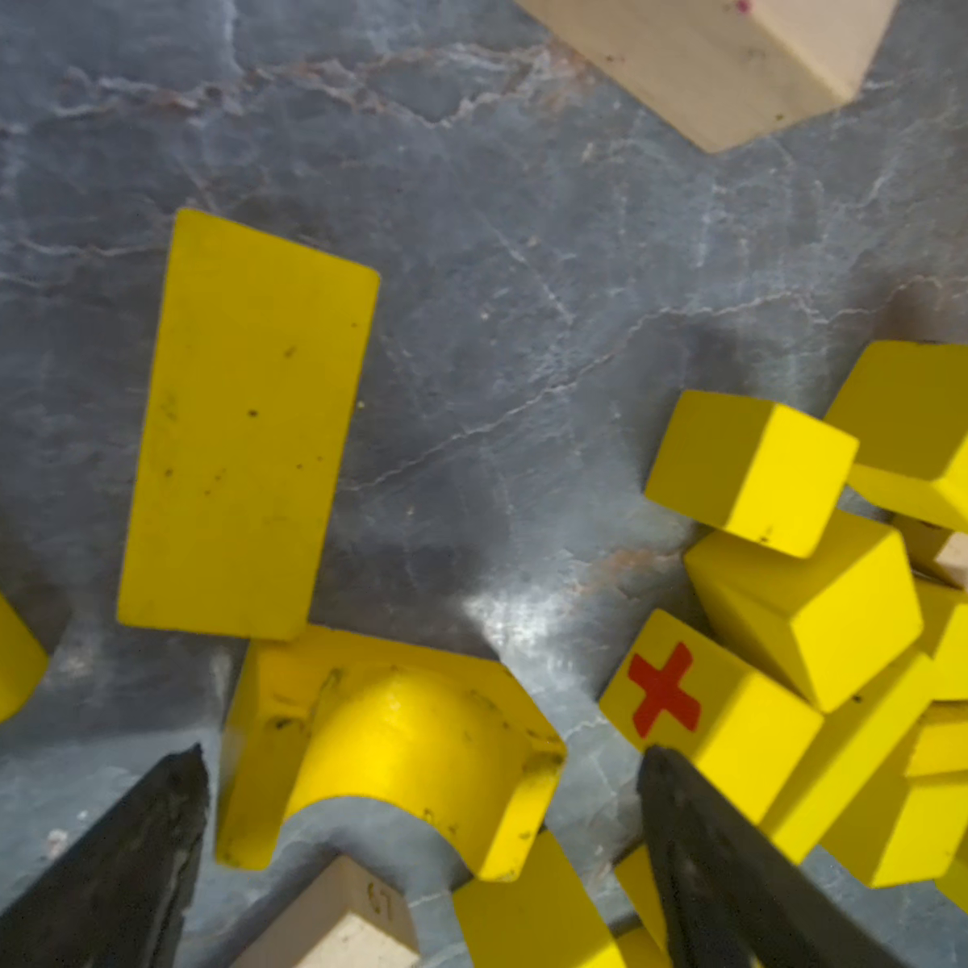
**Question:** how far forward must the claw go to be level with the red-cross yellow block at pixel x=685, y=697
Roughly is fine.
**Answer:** 2 centimeters.

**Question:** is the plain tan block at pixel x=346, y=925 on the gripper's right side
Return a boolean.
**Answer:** False

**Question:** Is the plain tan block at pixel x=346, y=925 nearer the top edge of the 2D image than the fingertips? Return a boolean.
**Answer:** False.

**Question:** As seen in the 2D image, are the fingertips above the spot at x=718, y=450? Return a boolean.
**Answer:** False.

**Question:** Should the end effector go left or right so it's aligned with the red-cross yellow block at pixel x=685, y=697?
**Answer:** Right.

